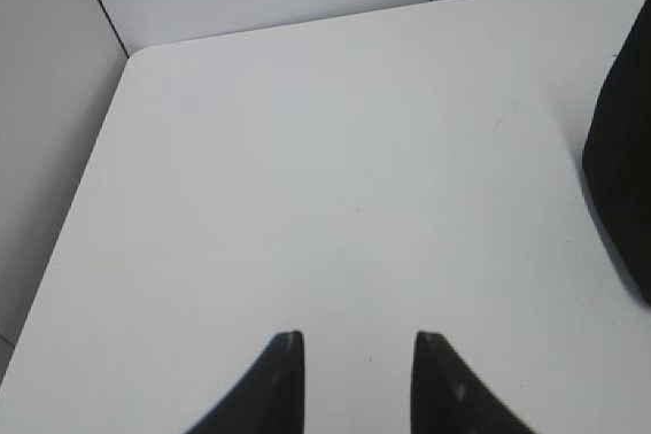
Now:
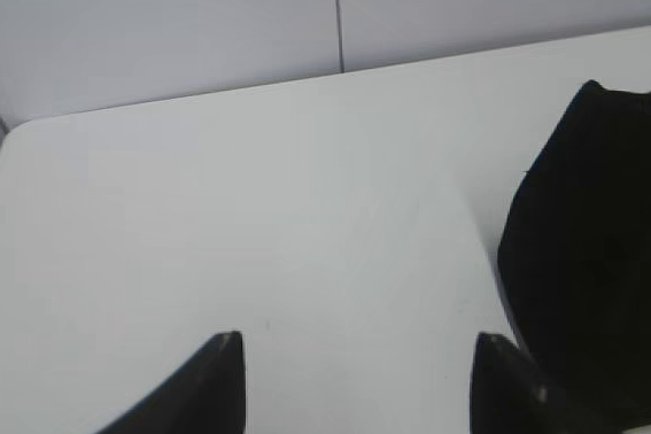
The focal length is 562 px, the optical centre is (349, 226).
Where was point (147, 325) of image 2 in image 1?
[296, 208]
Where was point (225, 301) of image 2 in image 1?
[362, 197]
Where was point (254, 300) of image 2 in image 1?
[386, 198]
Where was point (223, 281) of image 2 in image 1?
[361, 183]
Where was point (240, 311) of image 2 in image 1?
[374, 206]
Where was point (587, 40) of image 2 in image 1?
out of view
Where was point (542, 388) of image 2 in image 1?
on the gripper
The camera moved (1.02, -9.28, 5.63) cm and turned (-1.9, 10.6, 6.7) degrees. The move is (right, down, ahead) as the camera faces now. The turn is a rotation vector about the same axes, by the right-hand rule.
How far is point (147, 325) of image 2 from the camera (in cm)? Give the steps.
In image 1: (296, 208)
Lens distortion: small
Corrected for the turn = (296, 208) rotated by (1.9, -10.6, -6.7) degrees = (185, 201)
Shift in y = 201 − 325 = -124 px
Pixels from centre = 201 − 226 = -25 px
Depth = (focal length × move down − pixels from centre × move ahead) / shift = (562 × (-9.28) − (-25) × 5.63) / (-124) = (-5215.36 − (-140.75)) / (-124) = -5074.61 / (-124) = 40.9 cm
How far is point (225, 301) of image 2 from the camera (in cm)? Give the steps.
In image 1: (362, 197)
Lens distortion: small
Corrected for the turn = (362, 197) rotated by (1.9, -10.6, -6.7) degrees = (253, 183)
Shift in y = 183 − 301 = -118 px
Pixels from centre = 183 − 226 = -43 px
Depth = (focal length × move down − pixels from centre × move ahead) / shift = (562 × (-9.28) − (-43) × 5.63) / (-118) = (-5215.36 − (-242.09)) / (-118) = -4973.27 / (-118) = 42.1 cm
